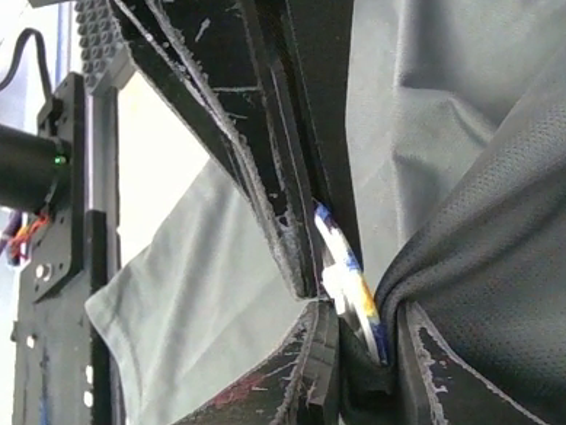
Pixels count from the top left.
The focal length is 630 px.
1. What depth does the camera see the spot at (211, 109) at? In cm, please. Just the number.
12.6
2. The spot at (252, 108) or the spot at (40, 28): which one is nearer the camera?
spot at (252, 108)
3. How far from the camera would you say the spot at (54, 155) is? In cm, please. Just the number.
54.1
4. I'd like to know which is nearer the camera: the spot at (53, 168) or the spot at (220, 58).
spot at (220, 58)
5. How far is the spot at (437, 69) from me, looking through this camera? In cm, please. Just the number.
26.4
